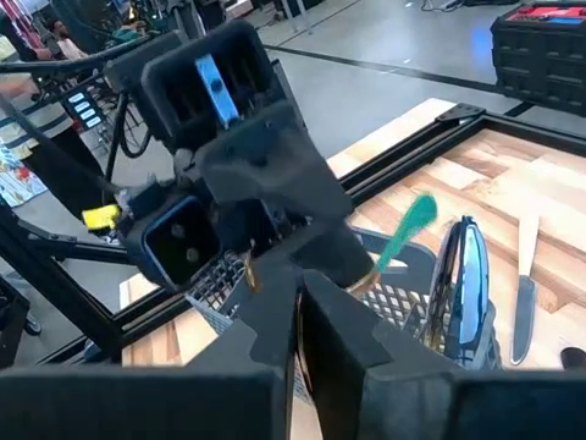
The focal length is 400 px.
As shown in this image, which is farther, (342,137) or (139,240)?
(342,137)

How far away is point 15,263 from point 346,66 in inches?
127.98

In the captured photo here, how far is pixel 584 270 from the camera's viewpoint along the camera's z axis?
44.3 centimetres

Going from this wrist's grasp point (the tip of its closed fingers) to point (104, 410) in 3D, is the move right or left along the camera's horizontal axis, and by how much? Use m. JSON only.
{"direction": "left", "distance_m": 0.018}

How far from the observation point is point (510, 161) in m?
0.619

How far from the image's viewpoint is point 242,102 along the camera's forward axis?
0.207 meters

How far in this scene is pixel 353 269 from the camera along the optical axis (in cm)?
18.2

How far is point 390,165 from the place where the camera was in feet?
2.373

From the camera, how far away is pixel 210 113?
0.202 meters

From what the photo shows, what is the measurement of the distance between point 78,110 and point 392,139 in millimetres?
1669

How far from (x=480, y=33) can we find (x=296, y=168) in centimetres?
312.3

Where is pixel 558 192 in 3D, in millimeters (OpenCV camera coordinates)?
(342, -36, 539)

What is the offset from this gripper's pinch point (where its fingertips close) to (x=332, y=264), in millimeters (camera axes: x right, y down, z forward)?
(16, 2, 76)

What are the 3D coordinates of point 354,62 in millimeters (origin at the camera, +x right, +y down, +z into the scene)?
(500, -1288, 3303)

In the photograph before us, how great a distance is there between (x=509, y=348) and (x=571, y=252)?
0.143m

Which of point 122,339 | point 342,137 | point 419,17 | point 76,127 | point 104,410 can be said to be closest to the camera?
point 104,410

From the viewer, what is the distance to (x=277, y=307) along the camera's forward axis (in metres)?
0.079

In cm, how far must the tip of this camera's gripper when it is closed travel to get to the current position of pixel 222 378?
7.6

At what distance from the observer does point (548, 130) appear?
619 mm

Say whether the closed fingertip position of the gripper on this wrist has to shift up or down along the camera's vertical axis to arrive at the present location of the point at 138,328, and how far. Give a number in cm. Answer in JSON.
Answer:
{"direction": "down", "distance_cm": 15.8}

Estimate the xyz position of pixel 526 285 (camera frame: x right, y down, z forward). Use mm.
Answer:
(252, 71, 450)

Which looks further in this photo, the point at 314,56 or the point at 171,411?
the point at 314,56

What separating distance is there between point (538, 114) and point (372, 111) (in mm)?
915

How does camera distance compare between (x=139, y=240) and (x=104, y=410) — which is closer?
(x=104, y=410)

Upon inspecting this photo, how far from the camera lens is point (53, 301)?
0.538m

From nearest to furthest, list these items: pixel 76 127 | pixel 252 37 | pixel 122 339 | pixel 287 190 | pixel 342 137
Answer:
pixel 287 190
pixel 252 37
pixel 122 339
pixel 76 127
pixel 342 137
